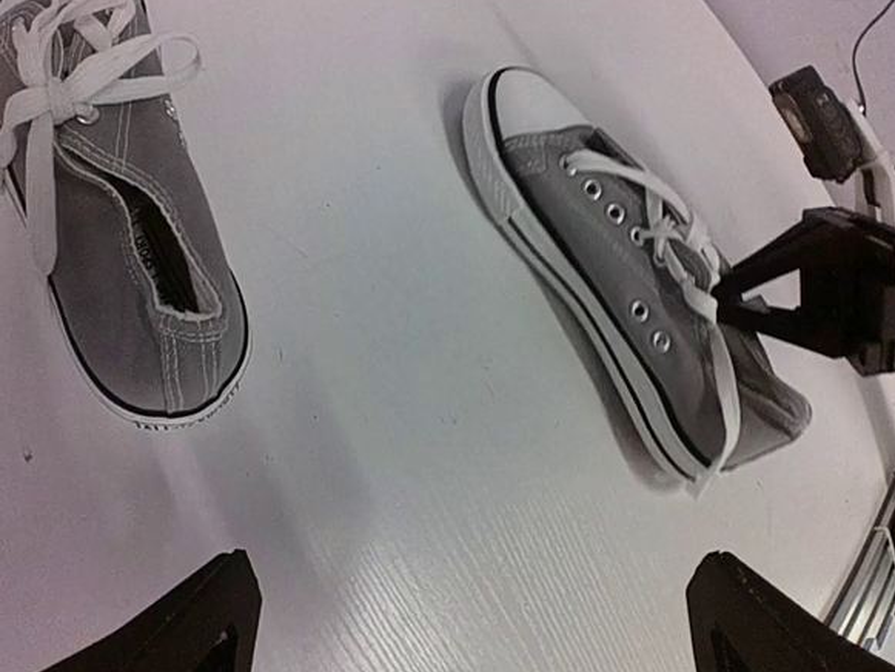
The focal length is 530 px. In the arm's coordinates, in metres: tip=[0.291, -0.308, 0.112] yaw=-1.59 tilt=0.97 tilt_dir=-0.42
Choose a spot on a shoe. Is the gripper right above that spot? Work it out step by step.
Shoe: pixel (604, 230)
Going straight down, the gripper lands at: (341, 558)
Offset right in the image ≈ 0.103 m
Offset up in the image ≈ 0.150 m
Image right, in the arm's axes = (cos(yaw), sin(yaw)) = (cos(-1.59), sin(-1.59)) = (-0.019, -1.000)
Image up, in the arm's axes = (-sin(yaw), cos(yaw)) = (1.000, -0.019)
Move = offset right · image right + offset up · image up = 0.103 · (-0.019, -1.000) + 0.150 · (1.000, -0.019) = (0.148, -0.106) m
Goal = tip + move = (0.291, -0.308) + (0.148, -0.106) = (0.439, -0.414) m
Length of the move = √(0.148² + (-0.106)²) = 0.182 m
Lined up (within 0.02 m)? 0.182 ≥ 0.02, so no
